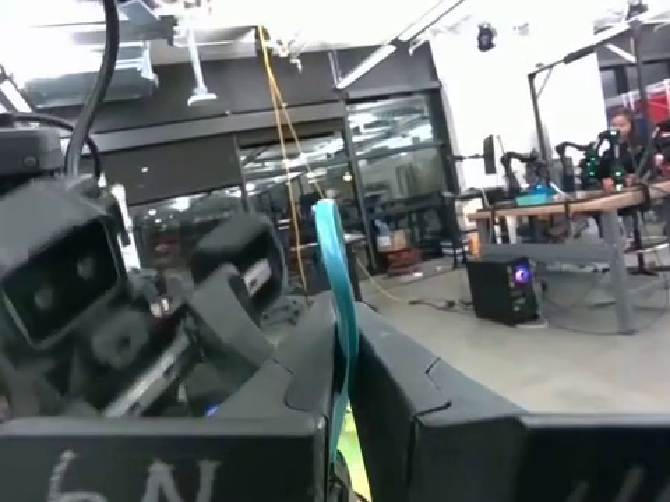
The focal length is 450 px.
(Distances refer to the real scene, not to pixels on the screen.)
Distance between point x=295, y=38 and point x=649, y=373 please
Tell me briefly. Somewhere around 442 cm.
Relative to the camera, is point x=655, y=257 farther off than point x=437, y=155? no
the depth at point x=295, y=38? Answer in a sentence. It's about 495 cm away.
Tell me the distance from the viewpoint to point x=649, y=373. Tell me briefly. Maybe 232 cm.
